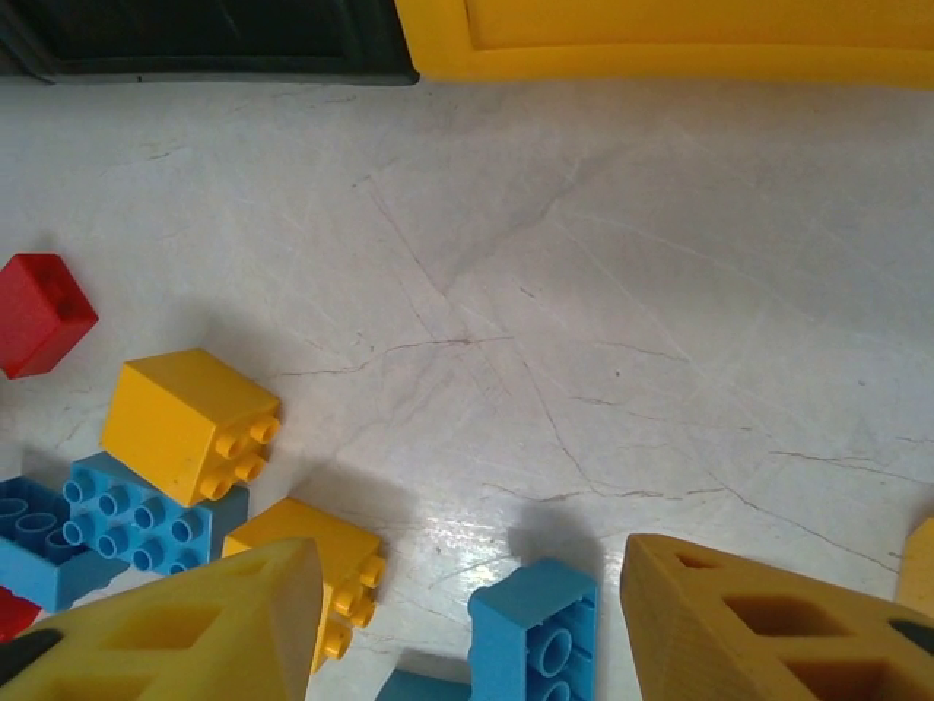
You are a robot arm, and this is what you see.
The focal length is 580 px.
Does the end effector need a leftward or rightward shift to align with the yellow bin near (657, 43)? right
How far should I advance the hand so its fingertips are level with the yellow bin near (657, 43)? 6.2 centimeters
